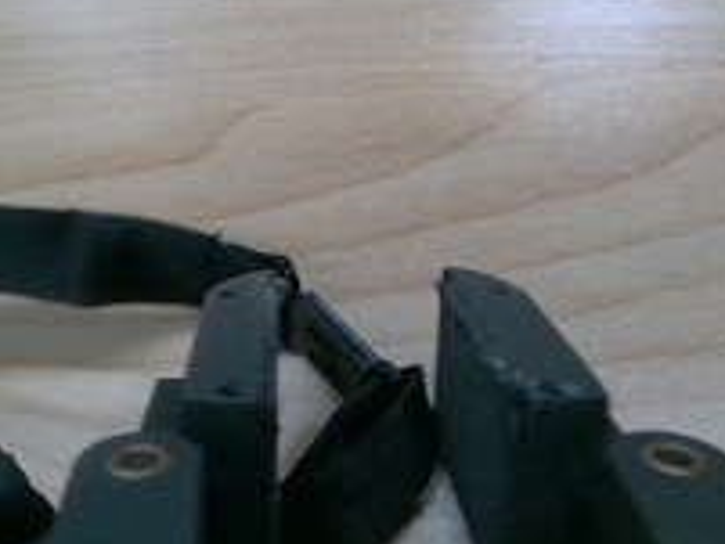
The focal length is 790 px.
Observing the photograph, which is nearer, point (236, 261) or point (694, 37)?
point (236, 261)

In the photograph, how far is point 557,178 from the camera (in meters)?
0.13

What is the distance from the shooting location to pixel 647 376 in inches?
4.34

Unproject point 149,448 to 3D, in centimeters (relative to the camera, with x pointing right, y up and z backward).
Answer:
(-1.9, -1.6, -6.9)

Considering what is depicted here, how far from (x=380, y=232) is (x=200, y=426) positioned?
0.215 feet

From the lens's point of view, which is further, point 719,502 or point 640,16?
point 640,16

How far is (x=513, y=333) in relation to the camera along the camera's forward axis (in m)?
0.08

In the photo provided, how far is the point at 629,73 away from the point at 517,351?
0.08 m

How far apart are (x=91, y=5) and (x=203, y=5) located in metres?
0.03

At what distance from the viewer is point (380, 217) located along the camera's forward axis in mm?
133

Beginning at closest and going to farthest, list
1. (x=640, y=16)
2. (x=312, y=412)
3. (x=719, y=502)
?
(x=719, y=502) → (x=312, y=412) → (x=640, y=16)

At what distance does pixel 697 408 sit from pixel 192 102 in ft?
0.35

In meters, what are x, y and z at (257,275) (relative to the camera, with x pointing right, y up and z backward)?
(-0.013, -0.001, -0.098)

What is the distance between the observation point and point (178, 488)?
2.53 inches

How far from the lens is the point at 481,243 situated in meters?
0.13

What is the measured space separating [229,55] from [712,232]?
0.10m

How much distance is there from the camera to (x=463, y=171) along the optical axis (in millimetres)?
135

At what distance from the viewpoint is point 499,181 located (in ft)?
0.43

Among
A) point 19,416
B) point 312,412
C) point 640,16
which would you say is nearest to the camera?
point 312,412

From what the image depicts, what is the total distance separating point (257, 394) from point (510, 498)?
0.085 ft

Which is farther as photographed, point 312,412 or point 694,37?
point 694,37

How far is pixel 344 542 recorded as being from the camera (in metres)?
0.09

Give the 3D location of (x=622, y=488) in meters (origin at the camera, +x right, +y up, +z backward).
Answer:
(0.022, -0.018, -0.067)
